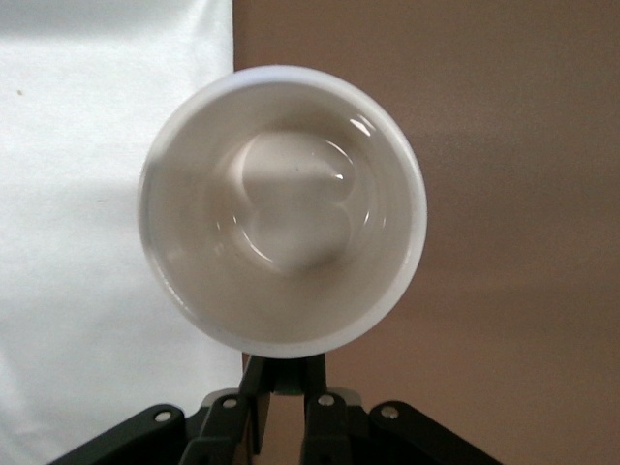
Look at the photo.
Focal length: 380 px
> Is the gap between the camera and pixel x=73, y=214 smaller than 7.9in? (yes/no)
no
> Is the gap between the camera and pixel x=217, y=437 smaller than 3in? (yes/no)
no
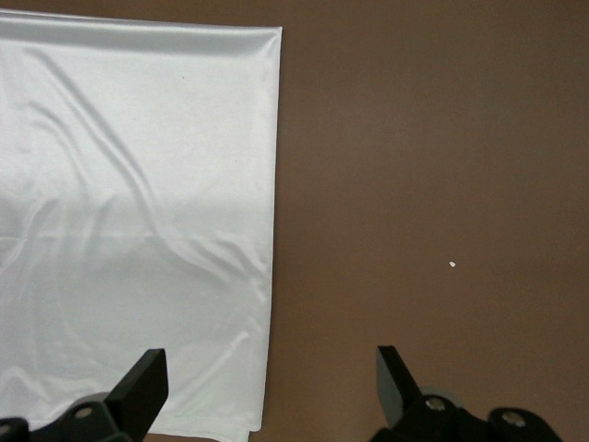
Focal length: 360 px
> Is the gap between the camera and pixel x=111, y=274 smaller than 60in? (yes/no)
yes
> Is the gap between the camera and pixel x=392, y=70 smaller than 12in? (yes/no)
no
